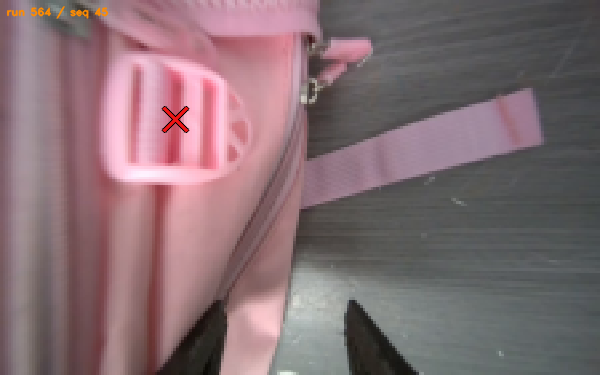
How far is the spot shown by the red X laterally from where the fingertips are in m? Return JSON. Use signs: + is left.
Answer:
{"left_m": 0.031}
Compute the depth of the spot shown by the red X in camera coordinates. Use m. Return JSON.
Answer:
{"estimate_m": 0.060}
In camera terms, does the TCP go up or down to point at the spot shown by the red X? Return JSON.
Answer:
{"estimate": "up"}
